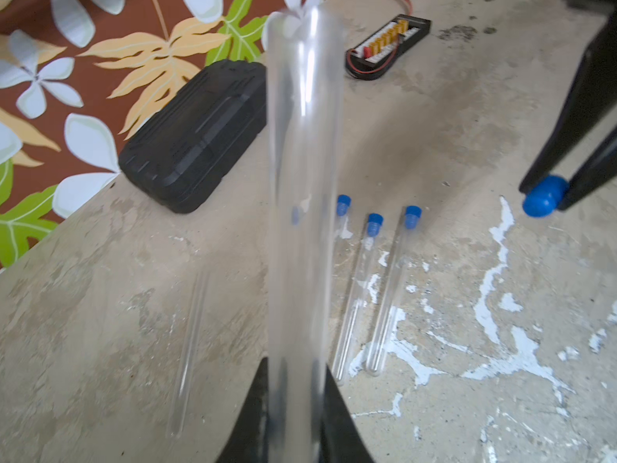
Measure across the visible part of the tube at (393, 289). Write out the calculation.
Real span ≈ 16.0 cm
Opposite edges: (372, 375), (414, 206)
Apparent span = sqrt((414 - 372)^2 + (375 - 206)^2) = 174 px
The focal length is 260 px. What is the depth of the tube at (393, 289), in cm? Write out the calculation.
Depth = focal length * real span / apparent span = 260 * 16.0 / 174 = 23.9 cm
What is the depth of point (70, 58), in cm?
37.5
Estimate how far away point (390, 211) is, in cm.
30.0
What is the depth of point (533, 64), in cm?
35.8
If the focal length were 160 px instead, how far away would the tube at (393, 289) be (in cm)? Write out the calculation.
Depth = focal length * real span / apparent span = 160 * 16.0 / 174 = 14.7 cm
